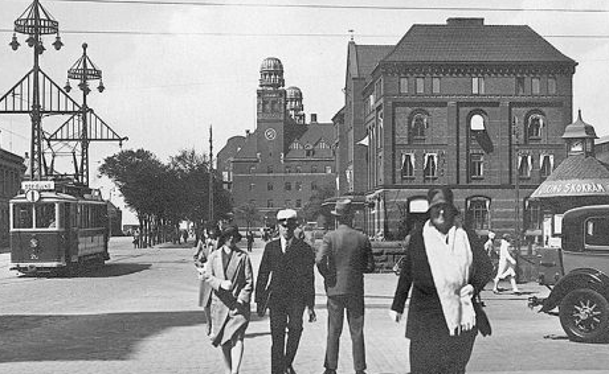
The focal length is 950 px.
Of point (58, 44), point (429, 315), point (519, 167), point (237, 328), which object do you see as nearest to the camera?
point (429, 315)

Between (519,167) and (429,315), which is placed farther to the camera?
(519,167)

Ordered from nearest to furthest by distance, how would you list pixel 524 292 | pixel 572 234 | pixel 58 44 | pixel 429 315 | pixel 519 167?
1. pixel 429 315
2. pixel 572 234
3. pixel 524 292
4. pixel 58 44
5. pixel 519 167

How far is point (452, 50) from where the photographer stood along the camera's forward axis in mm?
73768

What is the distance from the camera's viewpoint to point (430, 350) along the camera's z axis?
6.83 metres

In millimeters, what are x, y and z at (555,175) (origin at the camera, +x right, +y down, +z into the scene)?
(9909, -468, 37899)

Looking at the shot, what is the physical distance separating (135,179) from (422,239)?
6997 centimetres

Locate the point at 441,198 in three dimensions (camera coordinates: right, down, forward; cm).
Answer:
(99, 9, 688)

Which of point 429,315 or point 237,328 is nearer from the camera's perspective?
point 429,315

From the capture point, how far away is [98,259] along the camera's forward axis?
3744cm

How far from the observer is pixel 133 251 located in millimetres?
61923

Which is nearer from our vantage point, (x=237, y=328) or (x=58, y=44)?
(x=237, y=328)

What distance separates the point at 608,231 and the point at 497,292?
1081 cm

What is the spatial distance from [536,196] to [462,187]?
37999 millimetres

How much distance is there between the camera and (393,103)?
73.5 metres

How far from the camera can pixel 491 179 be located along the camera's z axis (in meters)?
71.3

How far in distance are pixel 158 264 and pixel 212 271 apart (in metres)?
31.5

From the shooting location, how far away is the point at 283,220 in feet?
32.9

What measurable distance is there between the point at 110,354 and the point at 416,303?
21.1ft

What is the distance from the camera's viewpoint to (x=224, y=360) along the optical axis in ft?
32.0

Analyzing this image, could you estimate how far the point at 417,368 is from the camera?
6866mm

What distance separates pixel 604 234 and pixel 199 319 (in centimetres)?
720

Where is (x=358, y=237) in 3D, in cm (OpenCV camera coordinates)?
(57, 54, 1020)
